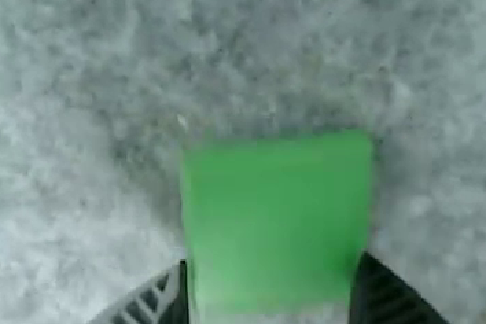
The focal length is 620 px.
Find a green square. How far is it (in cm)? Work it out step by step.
Position in the image: (276, 210)
Edges: (186, 235), (370, 213)
Apparent span = sqrt((370 - 186)^2 + (235 - 213)^2) = 185 px
Physical span ≈ 3.5 cm
Depth = focal length * physical span / apparent span = 620 * 3.5 / 185 = 11.7 cm
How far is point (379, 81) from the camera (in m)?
0.113
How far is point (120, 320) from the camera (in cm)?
10.6
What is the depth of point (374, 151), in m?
0.120
